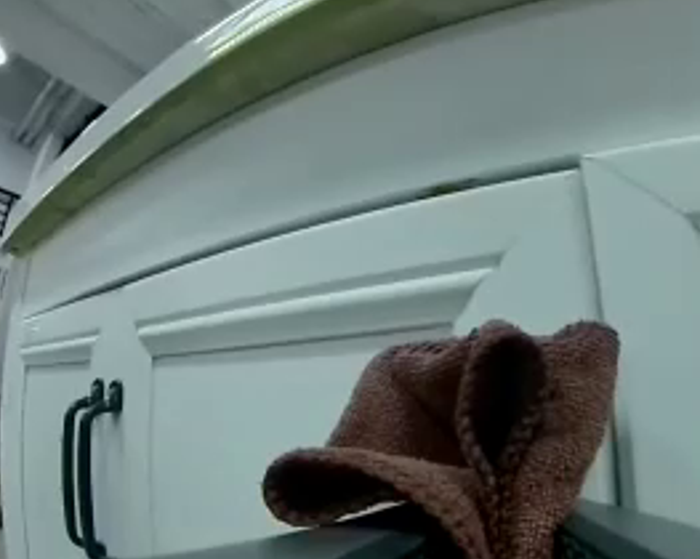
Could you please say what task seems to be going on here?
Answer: The gripper seems to be handling a brown cloth in front of white cabinets, possibly to wipe something.
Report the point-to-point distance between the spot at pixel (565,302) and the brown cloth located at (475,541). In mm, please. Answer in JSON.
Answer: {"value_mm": 74}
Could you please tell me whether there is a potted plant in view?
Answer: No, there is no potted plant in view.
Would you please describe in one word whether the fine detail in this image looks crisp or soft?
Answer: Soft
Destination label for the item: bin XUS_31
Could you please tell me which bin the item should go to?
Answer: The item should go to bin XUS_31.
